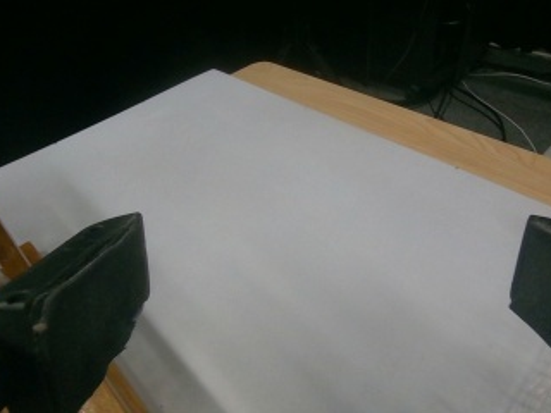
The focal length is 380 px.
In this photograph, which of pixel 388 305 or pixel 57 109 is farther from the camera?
pixel 57 109

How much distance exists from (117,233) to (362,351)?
205mm

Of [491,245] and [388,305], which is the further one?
[491,245]

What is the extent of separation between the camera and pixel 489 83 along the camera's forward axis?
1.683m

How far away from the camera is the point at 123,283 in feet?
0.244

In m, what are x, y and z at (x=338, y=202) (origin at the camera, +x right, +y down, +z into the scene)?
(0.058, -0.004, 0.341)

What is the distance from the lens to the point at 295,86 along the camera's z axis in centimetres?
55.7

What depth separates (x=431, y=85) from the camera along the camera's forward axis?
1592mm

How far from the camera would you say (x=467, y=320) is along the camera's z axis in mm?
243

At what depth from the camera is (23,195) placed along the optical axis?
40.9cm

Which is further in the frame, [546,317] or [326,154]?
[326,154]

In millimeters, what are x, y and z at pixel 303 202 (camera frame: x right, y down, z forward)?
(27, -4, 347)

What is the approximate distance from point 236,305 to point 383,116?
1.046ft

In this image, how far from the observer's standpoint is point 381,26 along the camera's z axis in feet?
4.570

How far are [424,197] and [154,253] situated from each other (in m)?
0.243

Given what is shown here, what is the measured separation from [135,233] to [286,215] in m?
0.262

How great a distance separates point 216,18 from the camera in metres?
1.173

